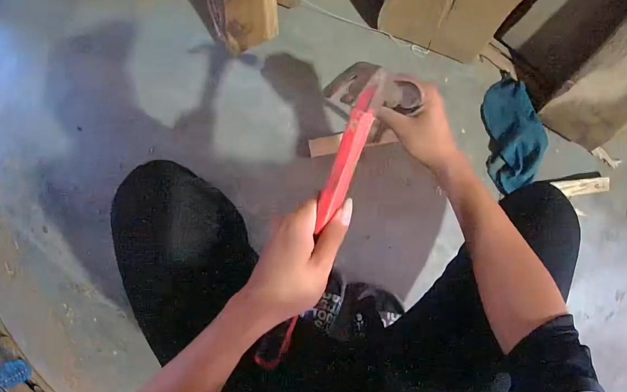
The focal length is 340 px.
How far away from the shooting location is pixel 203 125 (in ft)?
2.359

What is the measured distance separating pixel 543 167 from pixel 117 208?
2.622 feet

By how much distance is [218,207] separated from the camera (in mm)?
407

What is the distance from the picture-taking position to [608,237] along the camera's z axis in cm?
62.2

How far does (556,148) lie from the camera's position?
61.5 centimetres

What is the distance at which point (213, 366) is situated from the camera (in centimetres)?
28.3

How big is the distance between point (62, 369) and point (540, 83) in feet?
5.137

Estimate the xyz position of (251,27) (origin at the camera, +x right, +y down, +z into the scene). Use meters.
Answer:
(-0.118, -0.325, 0.595)

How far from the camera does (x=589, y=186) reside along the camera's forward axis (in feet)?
1.972

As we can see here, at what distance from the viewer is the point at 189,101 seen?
28.05 inches

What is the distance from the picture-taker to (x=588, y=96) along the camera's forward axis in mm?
466

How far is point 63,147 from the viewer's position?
77.9cm

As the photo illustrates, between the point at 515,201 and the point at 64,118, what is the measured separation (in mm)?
1074

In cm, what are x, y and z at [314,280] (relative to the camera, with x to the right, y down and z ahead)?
(0.1, 7.1, 28.4)

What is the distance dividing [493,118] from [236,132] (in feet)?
1.802

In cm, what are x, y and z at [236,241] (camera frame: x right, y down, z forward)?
(-9.4, 5.6, 41.1)
